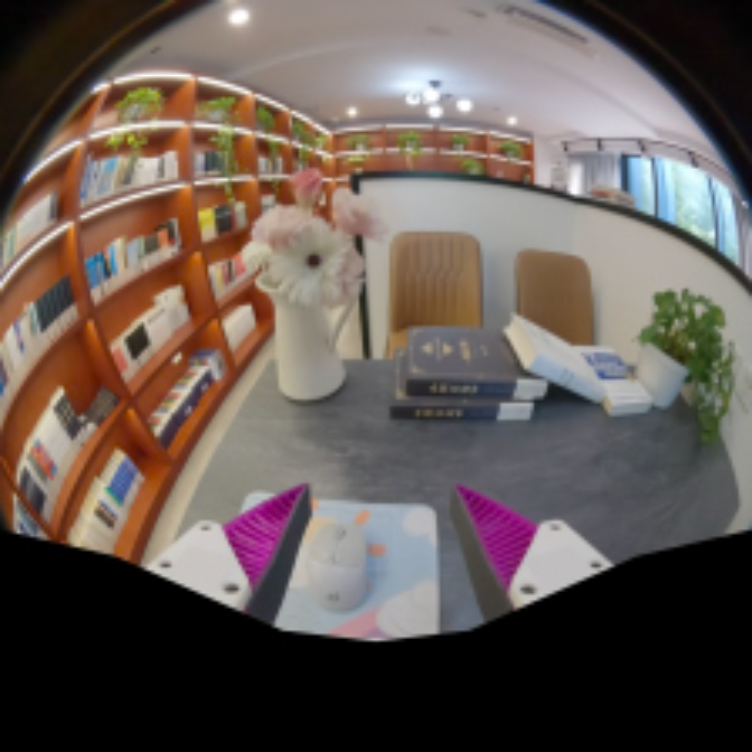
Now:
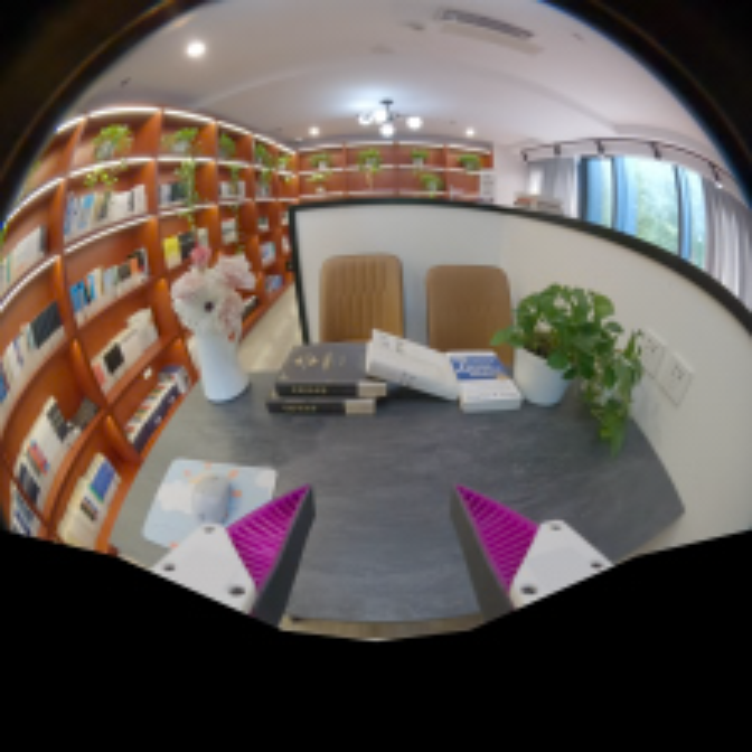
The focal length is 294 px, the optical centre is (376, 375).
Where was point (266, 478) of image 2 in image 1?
[420, 520]
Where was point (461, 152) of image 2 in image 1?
[502, 140]
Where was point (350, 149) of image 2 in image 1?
[390, 131]
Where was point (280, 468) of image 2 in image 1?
[435, 502]
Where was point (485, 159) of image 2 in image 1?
[526, 148]
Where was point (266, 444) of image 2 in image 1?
[402, 467]
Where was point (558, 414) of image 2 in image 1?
[673, 417]
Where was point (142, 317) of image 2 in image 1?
[172, 294]
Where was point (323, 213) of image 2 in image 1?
[389, 185]
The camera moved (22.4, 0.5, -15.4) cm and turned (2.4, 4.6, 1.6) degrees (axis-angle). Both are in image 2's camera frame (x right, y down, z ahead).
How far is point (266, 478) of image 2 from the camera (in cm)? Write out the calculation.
Same point in image 1: (420, 520)
Lens distortion: too large to triangulate
Estimated depth ≈ 47.2 cm
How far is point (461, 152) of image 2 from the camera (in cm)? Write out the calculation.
Same point in image 1: (502, 140)
Lens distortion: too large to triangulate
Estimated depth ≈ 343.6 cm
